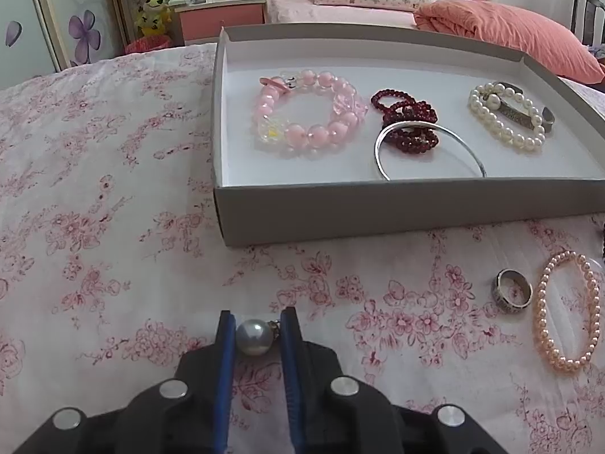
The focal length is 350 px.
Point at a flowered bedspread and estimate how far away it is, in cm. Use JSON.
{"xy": [32, 238], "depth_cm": 16.5}
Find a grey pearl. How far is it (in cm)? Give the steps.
Pixel: (252, 337)
Edges: (257, 318), (257, 355)
Span in the image = 355 - 318 = 37 px
Physical span: about 1.3 cm
Distance from the camera = focal length * physical span / span in the image = 350 * 1.3 / 37 = 12.3 cm
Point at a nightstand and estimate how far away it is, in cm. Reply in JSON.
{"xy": [220, 10], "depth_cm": 152.3}
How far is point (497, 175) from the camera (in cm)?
17.8
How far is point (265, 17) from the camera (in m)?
1.55
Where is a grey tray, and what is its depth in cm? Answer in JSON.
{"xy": [429, 209], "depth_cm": 13.9}
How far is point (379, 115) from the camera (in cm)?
21.6
